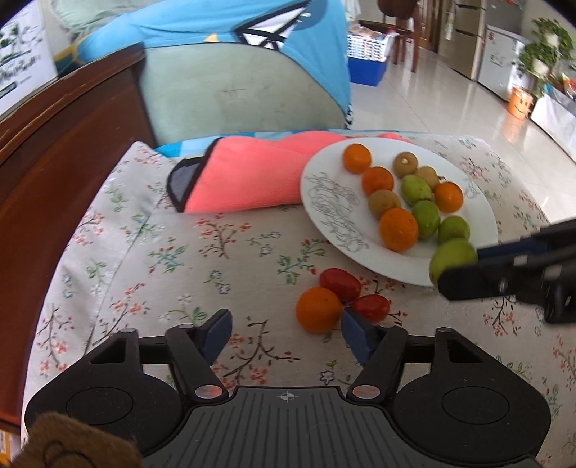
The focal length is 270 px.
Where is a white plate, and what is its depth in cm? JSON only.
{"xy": [334, 200], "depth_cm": 23.8}
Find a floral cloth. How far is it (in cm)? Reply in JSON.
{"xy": [147, 267], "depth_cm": 22.0}
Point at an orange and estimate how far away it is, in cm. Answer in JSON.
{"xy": [319, 307], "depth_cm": 16.2}
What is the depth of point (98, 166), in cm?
25.0
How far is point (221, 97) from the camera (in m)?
0.347
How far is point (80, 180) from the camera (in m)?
0.221
